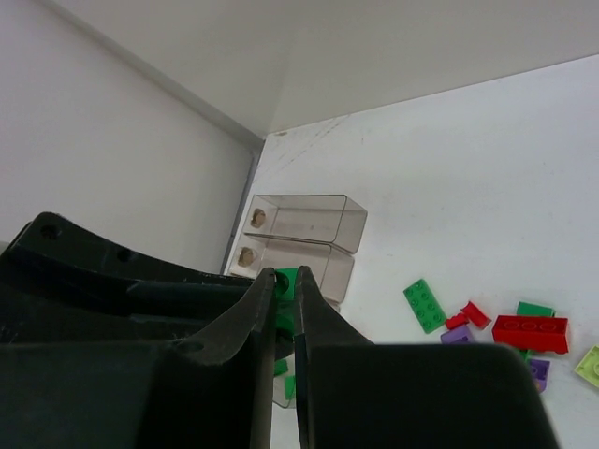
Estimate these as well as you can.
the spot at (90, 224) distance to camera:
68.6 centimetres
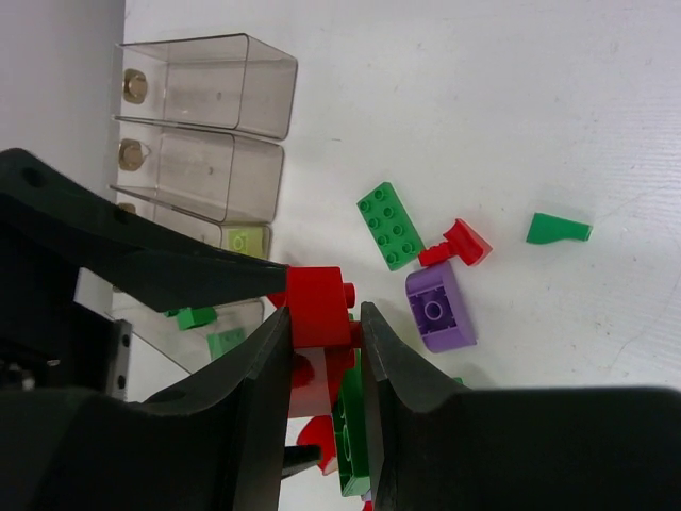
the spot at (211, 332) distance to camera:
48.7 centimetres
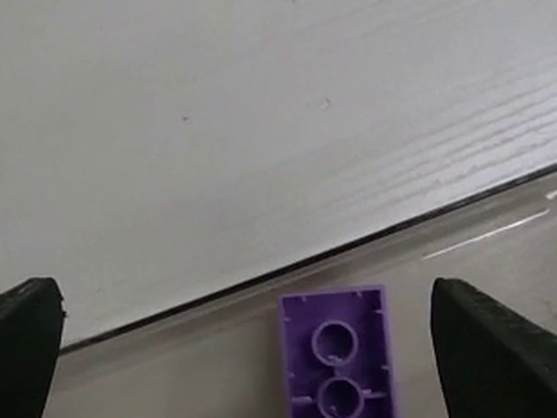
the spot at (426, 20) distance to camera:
23.8 centimetres
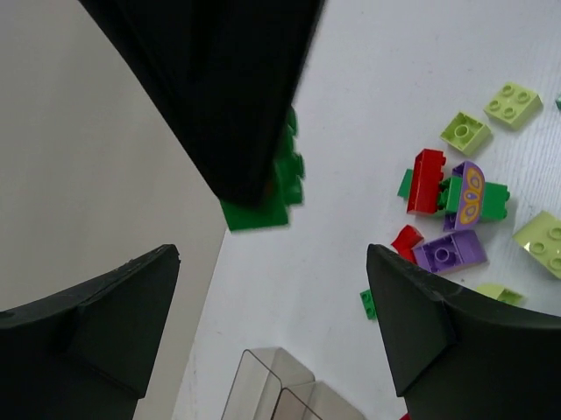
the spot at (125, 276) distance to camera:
10.5 centimetres
